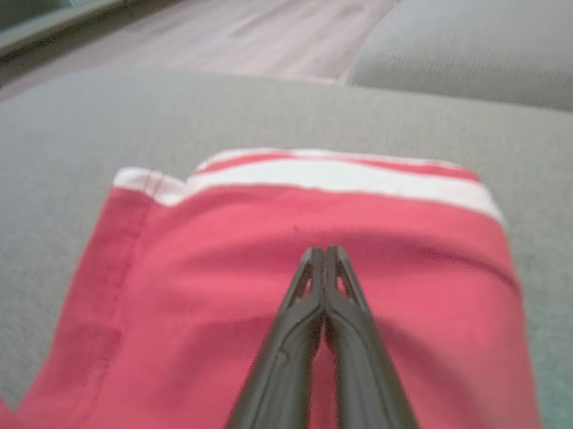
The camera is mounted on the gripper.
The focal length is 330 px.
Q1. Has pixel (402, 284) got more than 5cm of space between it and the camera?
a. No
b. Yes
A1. b

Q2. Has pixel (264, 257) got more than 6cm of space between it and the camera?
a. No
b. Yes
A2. b

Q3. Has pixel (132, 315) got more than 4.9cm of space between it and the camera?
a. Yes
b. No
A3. a

